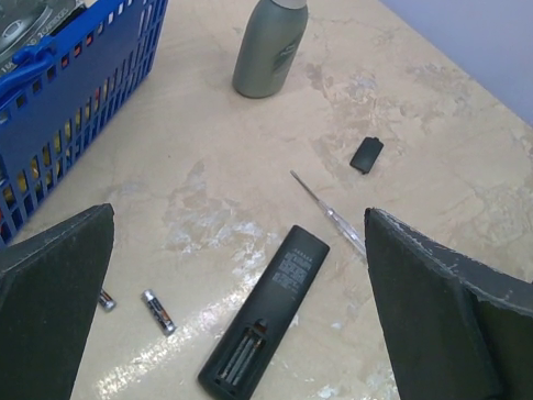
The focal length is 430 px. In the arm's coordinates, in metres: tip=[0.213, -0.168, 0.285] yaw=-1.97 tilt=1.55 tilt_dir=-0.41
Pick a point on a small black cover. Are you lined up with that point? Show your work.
Small black cover: pixel (367, 155)
Spot straight below the gripper: (175, 385)
Gap right in the picture ≈ 0.214 m
Gap up in the picture ≈ 0.274 m
Picture right, in the arm's axes = (cos(yaw), sin(yaw)) = (cos(-1.97), sin(-1.97)) = (-0.389, -0.921)
Picture up, in the arm's axes = (-sin(yaw), cos(yaw)) = (0.921, -0.389)
Move = gap right * picture right + gap up * picture up = 0.214 * (-0.389, -0.921) + 0.274 * (0.921, -0.389) = (0.169, -0.304) m
Target = tip + move = (0.213, -0.168) + (0.169, -0.304) = (0.382, -0.472) m
Distance to move = sqrt(0.169^2 + (-0.304)^2) = 0.348 m
Lined up (within 0.02 m)? 0.348 >= 0.02, so no
